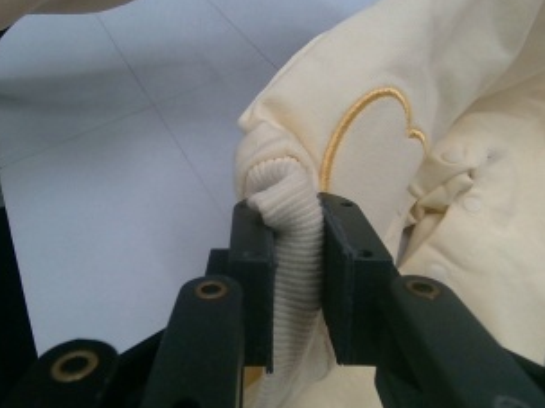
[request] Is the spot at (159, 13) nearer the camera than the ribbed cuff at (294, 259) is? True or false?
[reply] false
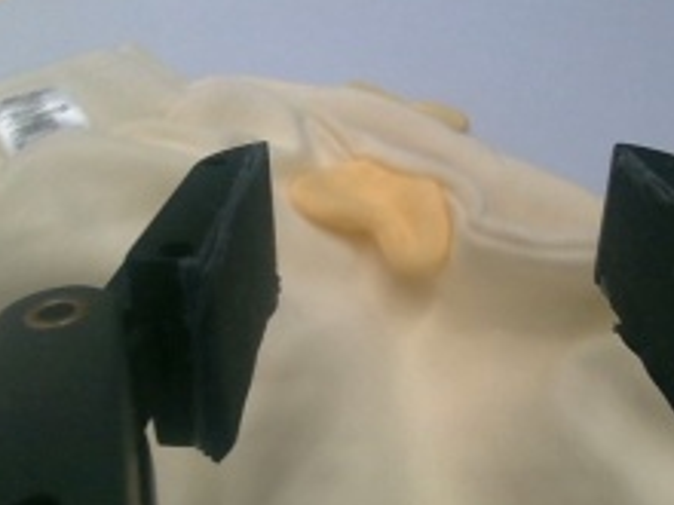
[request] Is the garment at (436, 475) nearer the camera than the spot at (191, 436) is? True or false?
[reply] false
